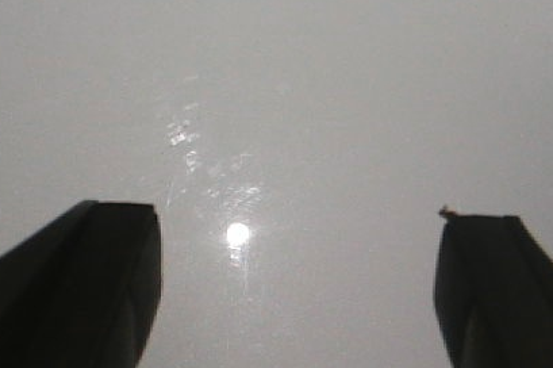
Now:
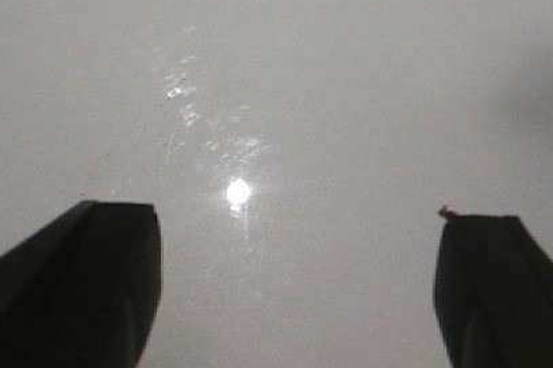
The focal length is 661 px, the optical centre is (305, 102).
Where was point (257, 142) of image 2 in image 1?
[257, 190]
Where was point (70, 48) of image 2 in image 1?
[75, 95]
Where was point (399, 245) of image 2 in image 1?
[397, 294]
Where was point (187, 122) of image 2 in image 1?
[188, 169]
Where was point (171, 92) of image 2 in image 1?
[173, 139]
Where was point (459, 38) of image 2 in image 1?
[456, 83]
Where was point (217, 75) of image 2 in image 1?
[218, 121]
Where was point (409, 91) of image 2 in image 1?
[407, 137]
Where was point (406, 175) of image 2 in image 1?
[404, 222]
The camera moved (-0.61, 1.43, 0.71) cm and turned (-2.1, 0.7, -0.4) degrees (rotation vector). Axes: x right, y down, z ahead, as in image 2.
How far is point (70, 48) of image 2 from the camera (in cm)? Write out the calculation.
In image 1: (75, 95)
Lens distortion: small
With the camera's turn undone = (75, 95) rotated by (2.1, -0.7, 0.4) degrees = (66, 69)
Parallax in y = 69 - 48 = 21 px
Pixels from centre = 69 - 102 = -33 px
Depth = (focal length · move down - pixels from centre · move ahead) / parallax = (661 · 1.43 - (-33) · 0.71) / 21 = (945.23 - (-23.43)) / 21 = 968.66 / 21 = 46.1 cm
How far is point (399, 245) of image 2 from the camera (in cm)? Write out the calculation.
In image 1: (397, 294)
Lens distortion: small
With the camera's turn undone = (397, 294) rotated by (2.1, -0.7, 0.4) degrees = (387, 268)
Parallax in y = 268 - 245 = 23 px
Pixels from centre = 268 - 102 = 166 px
Depth = (focal length · move down - pixels from centre · move ahead) / parallax = (661 · 1.43 - 166 · 0.71) / 23 = (945.23 - 117.86) / 23 = 827.37 / 23 = 36.0 cm
